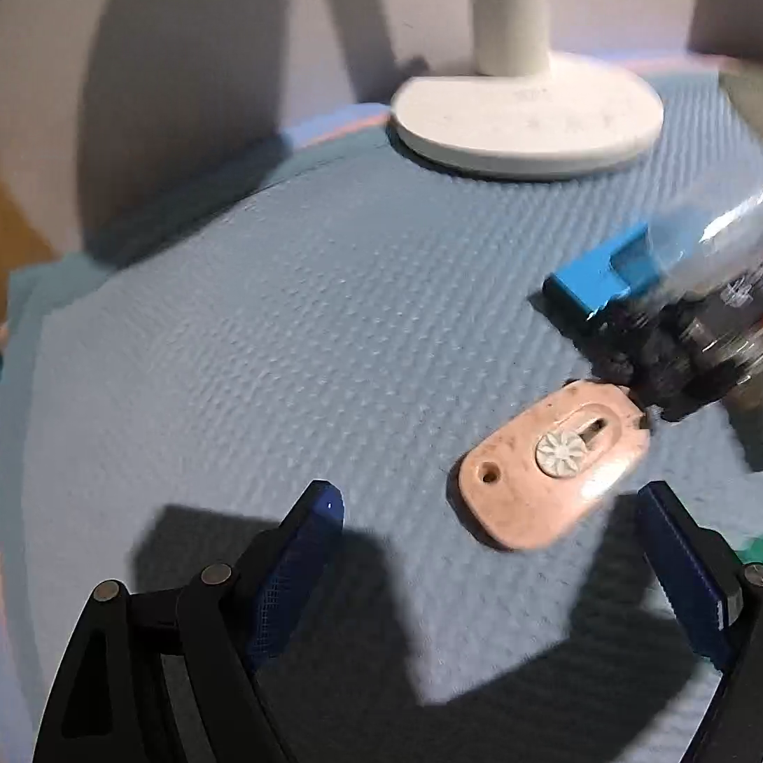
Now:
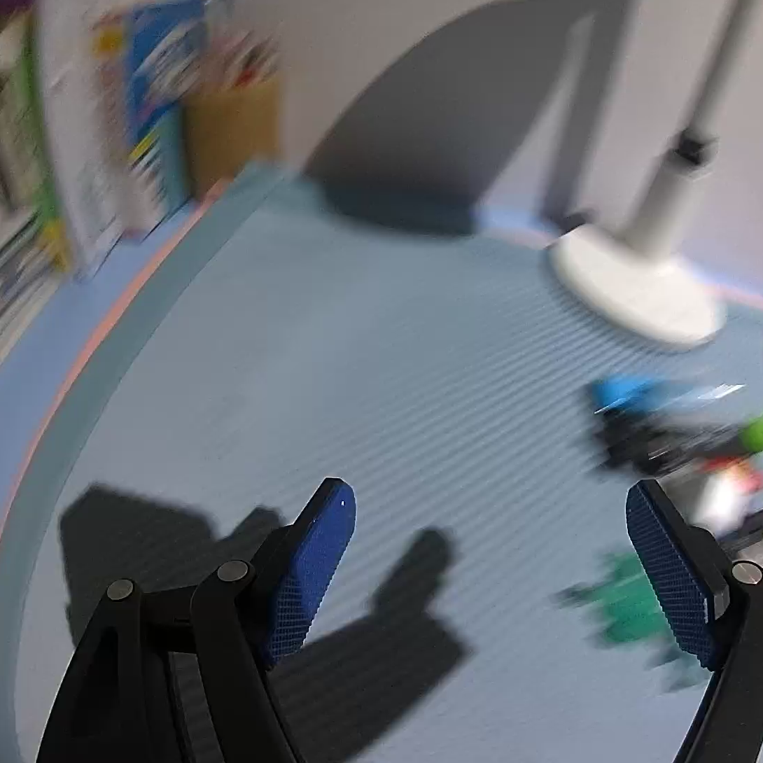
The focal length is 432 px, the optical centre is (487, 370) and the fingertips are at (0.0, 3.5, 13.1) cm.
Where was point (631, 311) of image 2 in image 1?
[540, 149]
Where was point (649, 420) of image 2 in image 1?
[662, 291]
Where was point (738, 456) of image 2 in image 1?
out of view
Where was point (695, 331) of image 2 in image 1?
[632, 126]
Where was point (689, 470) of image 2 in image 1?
[753, 341]
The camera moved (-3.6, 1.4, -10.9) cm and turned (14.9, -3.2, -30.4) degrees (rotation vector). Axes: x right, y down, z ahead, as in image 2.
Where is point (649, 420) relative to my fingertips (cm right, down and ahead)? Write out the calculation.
Match in image 1: (662, 291)
Lens distortion: small
Without the rotation = (662, 291) rotated by (-14.9, 3.2, 30.4) degrees = (679, 508)
Disparity in y = 508 - 420 = 88 px
Pixels from centre = 508 - 370 = 138 px
Depth = (focal length × move down - pixels from centre × move ahead) / disparity = (432 × 1.4 - 138 × (-10.9)) / 88 = (604.8 - (-1504.2)) / 88 = 2109 / 88 = 24.0 cm
Right of the camera ≈ 9.5 cm
Down from the camera ≈ 2.9 cm
Offset = (right, down, depth) - fingertips = (9.5, 2.9, 24.0) - (0.0, 3.5, 13.1) = (9.5, -0.6, 10.9) cm
If I closed now, would that point be between the fingertips? no
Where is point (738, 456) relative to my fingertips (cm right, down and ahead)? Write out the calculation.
Match in image 1: out of view, so can't triangulate
Depth ≈ 23.5 cm
Right of the camera ≈ 15.8 cm
Down from the camera ≈ 5.4 cm
Offset = (right, down, depth) - fingertips = (15.8, 5.4, 23.5) - (0.0, 3.5, 13.1) = (15.8, 1.9, 10.4) cm
If I closed now, would that point be between the fingertips? no
